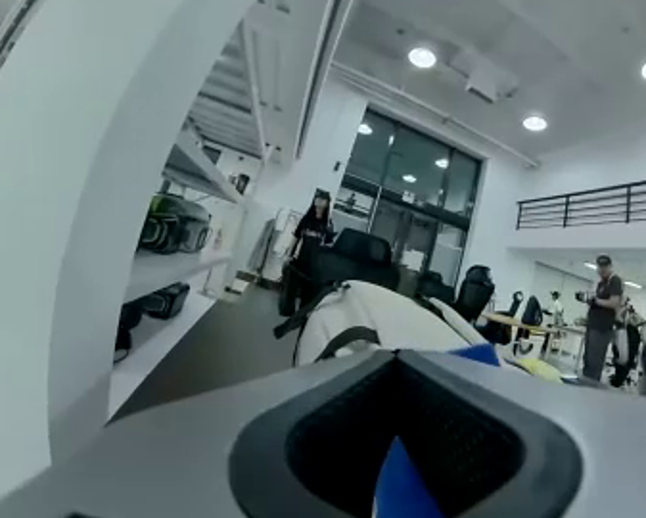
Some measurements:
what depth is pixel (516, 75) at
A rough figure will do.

Approx. 439 centimetres

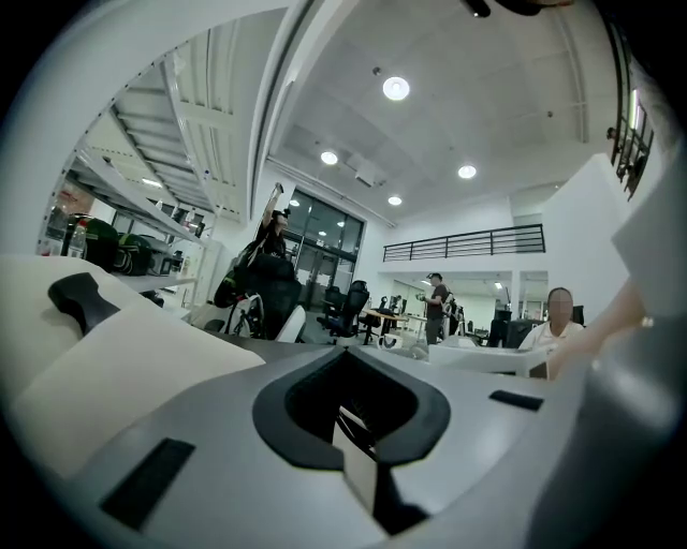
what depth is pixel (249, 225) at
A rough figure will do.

Approx. 471 centimetres

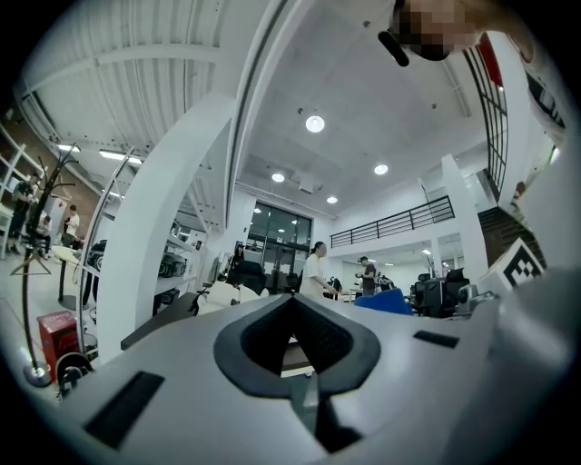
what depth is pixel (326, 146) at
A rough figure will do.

Approx. 485 centimetres

